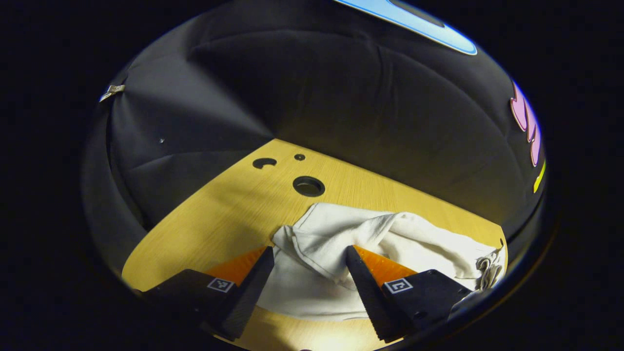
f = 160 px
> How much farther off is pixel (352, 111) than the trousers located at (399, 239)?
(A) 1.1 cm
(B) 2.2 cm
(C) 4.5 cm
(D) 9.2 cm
D
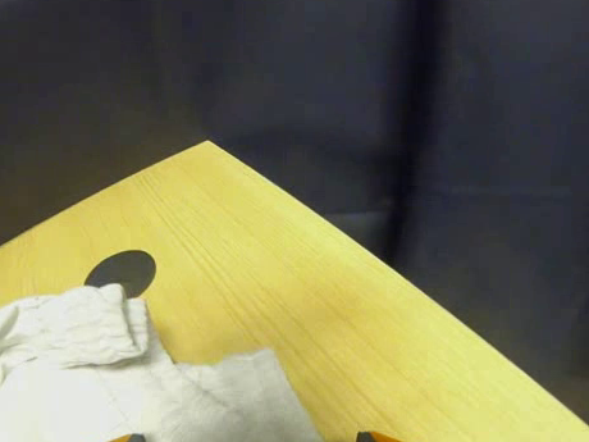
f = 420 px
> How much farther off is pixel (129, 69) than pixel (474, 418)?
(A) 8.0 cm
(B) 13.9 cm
B
